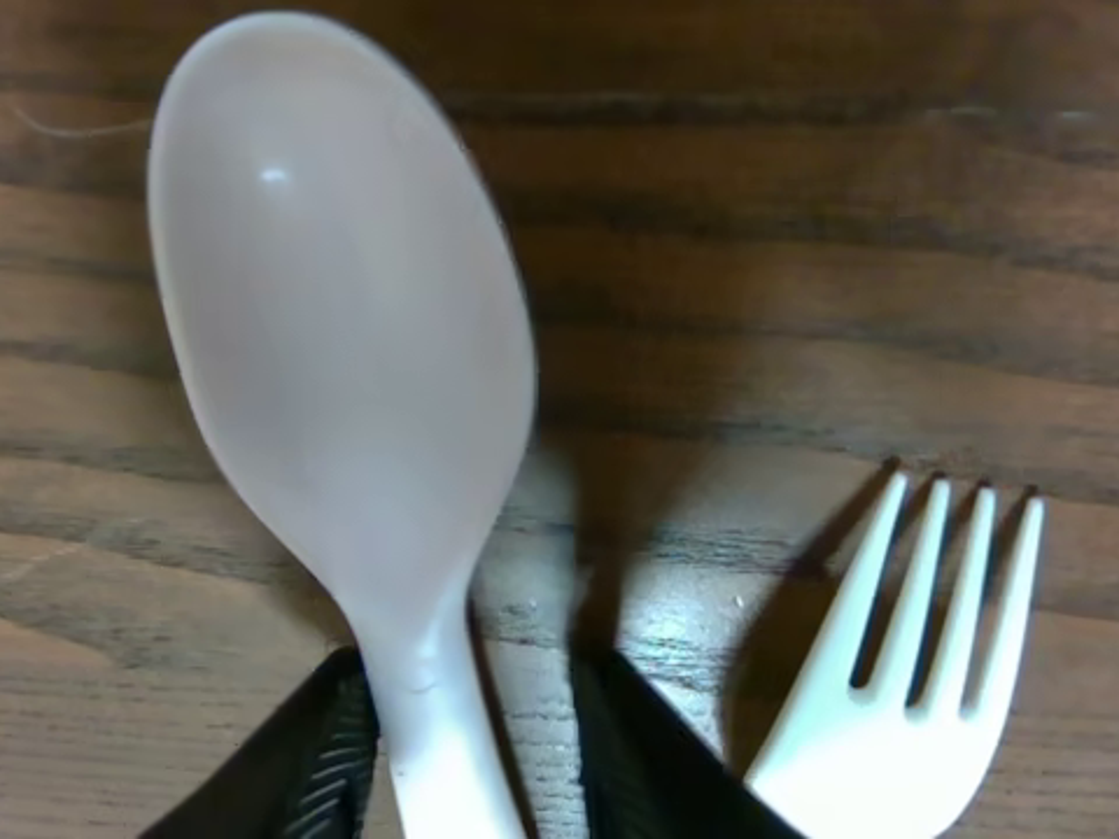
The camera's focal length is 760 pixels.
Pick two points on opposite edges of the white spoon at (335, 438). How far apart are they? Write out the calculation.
Actual size ≈ 3.4 cm
Endpoints: (224, 469), (535, 384)
Apparent size = √((535 − 224)² + (469 − 384)²) = 322 px
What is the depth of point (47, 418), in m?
0.084
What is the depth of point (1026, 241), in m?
0.068
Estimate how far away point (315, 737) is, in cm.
7.4
